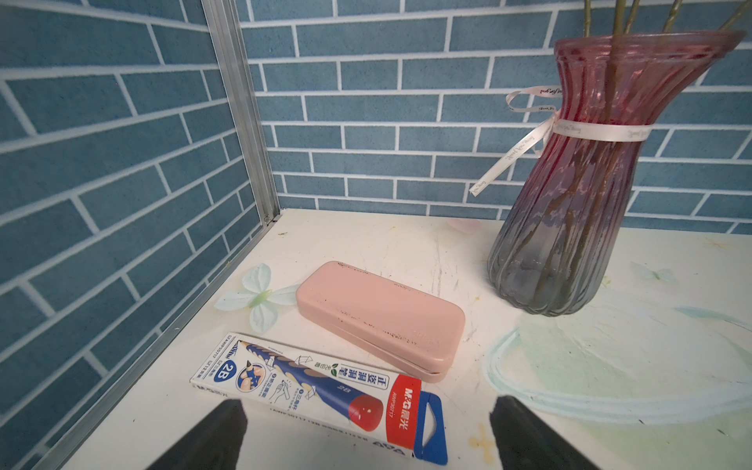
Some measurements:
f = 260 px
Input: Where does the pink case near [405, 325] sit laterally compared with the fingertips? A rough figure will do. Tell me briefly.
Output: Around 3 cm right.
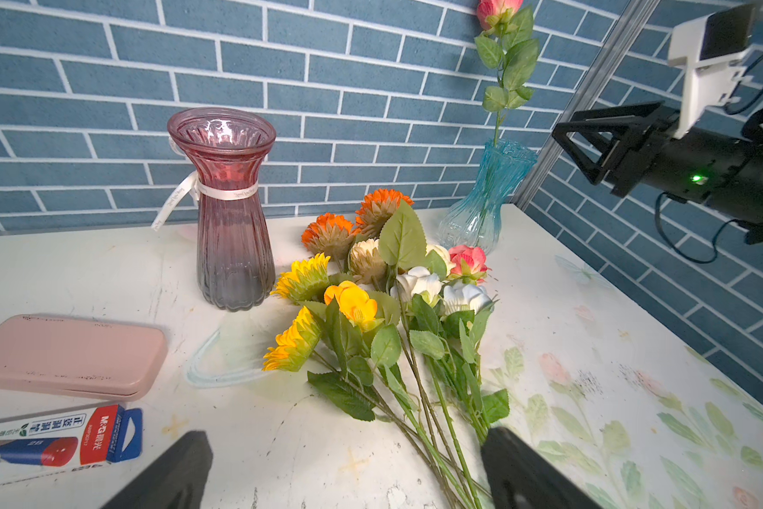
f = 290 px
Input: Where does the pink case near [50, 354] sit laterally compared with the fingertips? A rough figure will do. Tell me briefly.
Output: Around 30 cm left.
